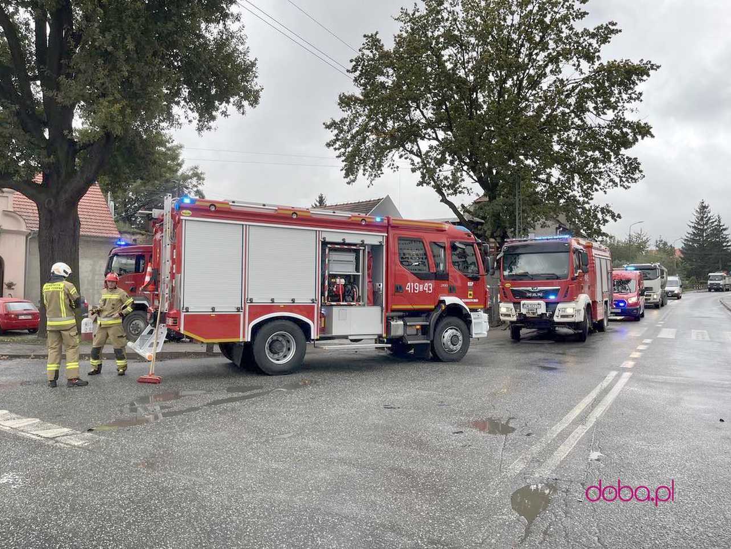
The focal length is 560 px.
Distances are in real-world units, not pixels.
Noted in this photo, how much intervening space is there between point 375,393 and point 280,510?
417cm

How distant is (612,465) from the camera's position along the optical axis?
4.77 m

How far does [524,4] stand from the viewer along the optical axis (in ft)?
70.6

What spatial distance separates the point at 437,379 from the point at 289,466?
4.88 m

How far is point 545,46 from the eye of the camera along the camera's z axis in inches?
864

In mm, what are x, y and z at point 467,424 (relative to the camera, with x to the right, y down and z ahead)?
(1108, 1634, 6098)

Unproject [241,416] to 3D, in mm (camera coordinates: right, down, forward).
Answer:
(-1401, 1605, 6327)

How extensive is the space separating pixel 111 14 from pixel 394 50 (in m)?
13.0

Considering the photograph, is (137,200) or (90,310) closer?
(90,310)

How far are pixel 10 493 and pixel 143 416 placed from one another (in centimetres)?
230

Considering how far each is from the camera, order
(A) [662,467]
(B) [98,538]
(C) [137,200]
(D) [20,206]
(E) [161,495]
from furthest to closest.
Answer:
(C) [137,200], (D) [20,206], (A) [662,467], (E) [161,495], (B) [98,538]

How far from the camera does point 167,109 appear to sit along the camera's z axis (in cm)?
1453

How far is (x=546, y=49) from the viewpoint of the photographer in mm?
22098

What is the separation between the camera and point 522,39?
2208cm

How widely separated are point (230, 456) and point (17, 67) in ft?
45.0

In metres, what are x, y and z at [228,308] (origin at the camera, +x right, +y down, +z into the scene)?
(-2.16, 0.54, 8.85)

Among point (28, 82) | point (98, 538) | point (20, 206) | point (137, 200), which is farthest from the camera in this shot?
point (137, 200)

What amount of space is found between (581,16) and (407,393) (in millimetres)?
20057

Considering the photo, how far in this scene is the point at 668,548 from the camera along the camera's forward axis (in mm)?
3286

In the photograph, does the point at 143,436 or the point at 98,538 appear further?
the point at 143,436

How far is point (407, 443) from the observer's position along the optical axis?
17.5 feet

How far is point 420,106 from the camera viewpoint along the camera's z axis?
918 inches

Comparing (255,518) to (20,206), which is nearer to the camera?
(255,518)
